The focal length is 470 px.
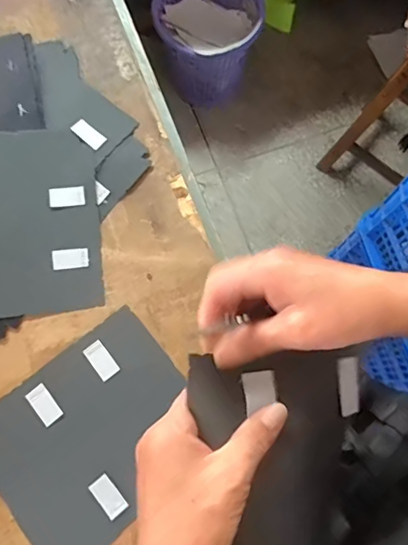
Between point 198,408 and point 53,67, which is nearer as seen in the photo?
point 198,408

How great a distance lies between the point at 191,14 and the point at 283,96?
374mm

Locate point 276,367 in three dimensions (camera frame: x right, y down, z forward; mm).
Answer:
(45, 58, 296)

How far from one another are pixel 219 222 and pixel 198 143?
28.4cm

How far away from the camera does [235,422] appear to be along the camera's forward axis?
27.8cm

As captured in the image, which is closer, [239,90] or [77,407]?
[77,407]

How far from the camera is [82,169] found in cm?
51.6

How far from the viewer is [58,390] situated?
470 mm

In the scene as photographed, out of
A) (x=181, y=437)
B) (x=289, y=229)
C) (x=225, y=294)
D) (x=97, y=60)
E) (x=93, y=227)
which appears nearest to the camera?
(x=181, y=437)

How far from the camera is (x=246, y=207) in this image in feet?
4.618

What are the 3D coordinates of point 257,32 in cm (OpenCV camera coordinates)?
(14.7, -65.6, 127.9)

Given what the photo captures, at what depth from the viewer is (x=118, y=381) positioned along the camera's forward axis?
0.476m

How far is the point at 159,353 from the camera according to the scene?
0.484m

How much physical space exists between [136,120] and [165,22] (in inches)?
33.49

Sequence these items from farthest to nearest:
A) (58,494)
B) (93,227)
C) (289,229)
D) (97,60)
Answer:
(289,229), (97,60), (93,227), (58,494)

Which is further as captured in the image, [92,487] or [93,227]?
[93,227]

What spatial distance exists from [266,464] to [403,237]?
0.728 metres

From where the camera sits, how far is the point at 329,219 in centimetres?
143.0

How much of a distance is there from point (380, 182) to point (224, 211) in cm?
47.6

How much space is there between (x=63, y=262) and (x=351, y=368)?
1.029ft

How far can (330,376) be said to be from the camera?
1.026 feet

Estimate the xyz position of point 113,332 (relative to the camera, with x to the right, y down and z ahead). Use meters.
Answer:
(-0.092, 0.061, 0.487)

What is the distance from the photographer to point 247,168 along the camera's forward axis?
1.431 m
